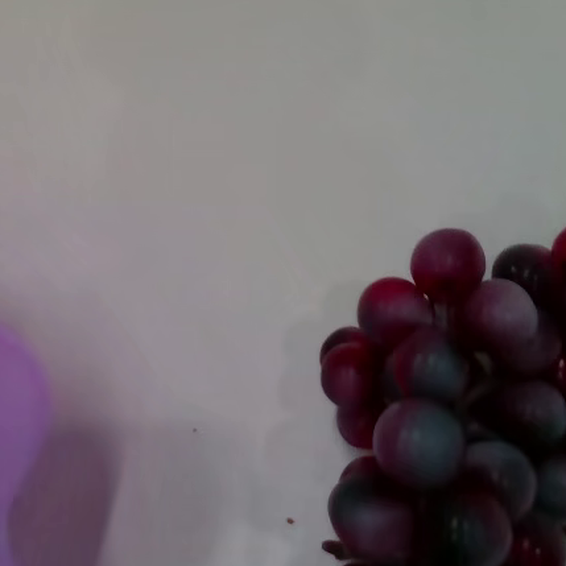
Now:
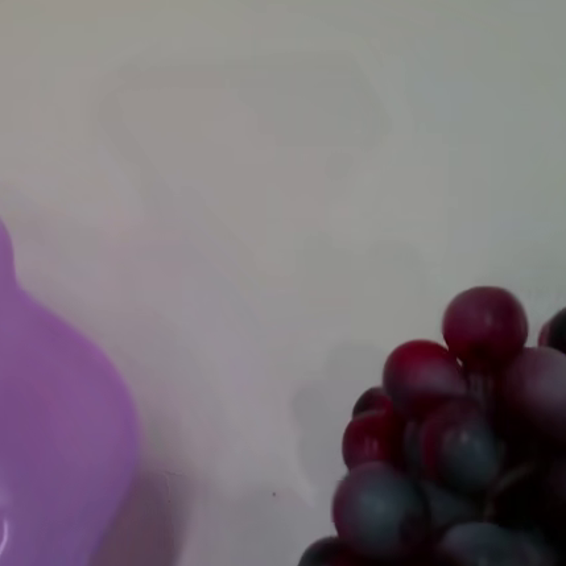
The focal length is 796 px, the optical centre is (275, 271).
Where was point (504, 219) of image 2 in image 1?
[390, 160]
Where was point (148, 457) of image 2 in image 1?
[85, 415]
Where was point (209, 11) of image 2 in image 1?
out of view
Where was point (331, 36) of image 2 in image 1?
out of view
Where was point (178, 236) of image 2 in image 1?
[96, 211]
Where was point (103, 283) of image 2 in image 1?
[31, 262]
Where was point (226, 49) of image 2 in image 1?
[126, 21]
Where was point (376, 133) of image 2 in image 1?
[271, 90]
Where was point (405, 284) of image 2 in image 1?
[303, 232]
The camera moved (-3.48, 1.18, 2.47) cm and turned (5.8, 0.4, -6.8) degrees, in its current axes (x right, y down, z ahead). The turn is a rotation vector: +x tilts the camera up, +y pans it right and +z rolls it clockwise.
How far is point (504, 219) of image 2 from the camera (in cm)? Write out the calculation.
Same point in image 1: (390, 160)
Lens distortion: small
With the camera's turn undone = (390, 160) rotated by (-5.8, -0.4, 6.8) degrees = (391, 255)
Disparity in x = 391 - 504 = -113 px
Pixels from centre = 391 - 275 = 116 px
Depth = (focal length * move right - pixels from centre * move ahead) / disparity = (796 * (-3.48) - 116 * 2.47) / (-113) = (-2770.08 - 286.52) / (-113) = -3056.6 / (-113) = 27.0 cm
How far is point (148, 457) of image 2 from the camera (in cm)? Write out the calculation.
Same point in image 1: (85, 415)
Lens distortion: small
With the camera's turn undone = (85, 415) rotated by (-5.8, -0.4, 6.8) degrees = (54, 475)
Disparity in x = 54 - 148 = -94 px
Pixels from centre = 54 - 275 = -221 px
Depth = (focal length * move right - pixels from centre * move ahead) / disparity = (796 * (-3.48) - (-221) * 2.47) / (-94) = (-2770.08 - (-545.87)) / (-94) = -2224.21 / (-94) = 23.7 cm
